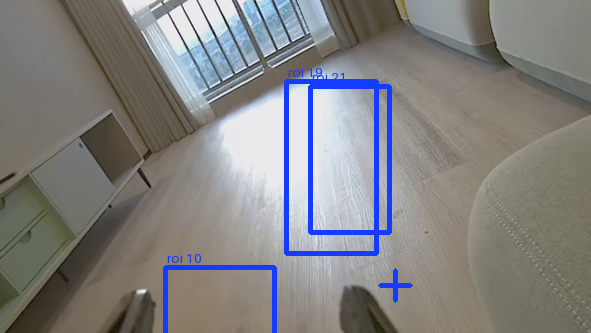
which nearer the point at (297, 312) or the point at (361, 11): The point at (297, 312)
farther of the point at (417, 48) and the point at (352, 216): The point at (417, 48)
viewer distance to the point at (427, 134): 154 cm
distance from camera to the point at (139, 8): 349 cm
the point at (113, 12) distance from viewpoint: 339 cm
